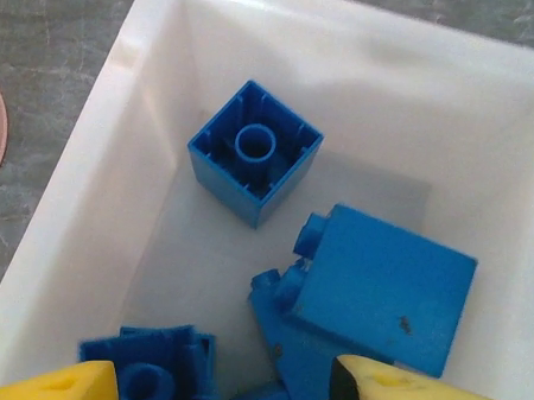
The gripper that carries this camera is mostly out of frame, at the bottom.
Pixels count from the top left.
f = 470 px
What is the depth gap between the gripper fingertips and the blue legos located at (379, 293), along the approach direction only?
About 0.03 metres

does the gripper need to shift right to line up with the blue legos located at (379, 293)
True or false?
True

